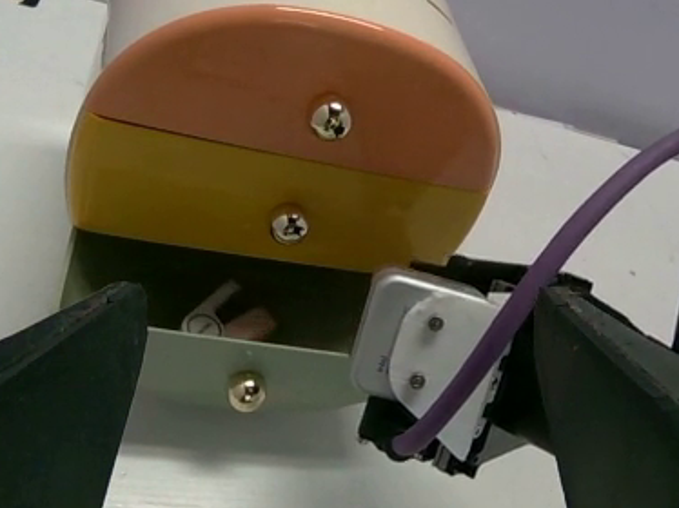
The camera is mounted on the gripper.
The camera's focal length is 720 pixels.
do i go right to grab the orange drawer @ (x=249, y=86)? no
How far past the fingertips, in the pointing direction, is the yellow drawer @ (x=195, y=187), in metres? 0.161
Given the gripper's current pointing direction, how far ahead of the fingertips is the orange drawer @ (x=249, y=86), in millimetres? 174
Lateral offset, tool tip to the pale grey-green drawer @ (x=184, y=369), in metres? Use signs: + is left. +0.093
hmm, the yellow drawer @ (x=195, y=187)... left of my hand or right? left
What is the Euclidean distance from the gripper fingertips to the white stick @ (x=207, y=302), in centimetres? 29.0
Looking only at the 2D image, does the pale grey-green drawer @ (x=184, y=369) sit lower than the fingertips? yes
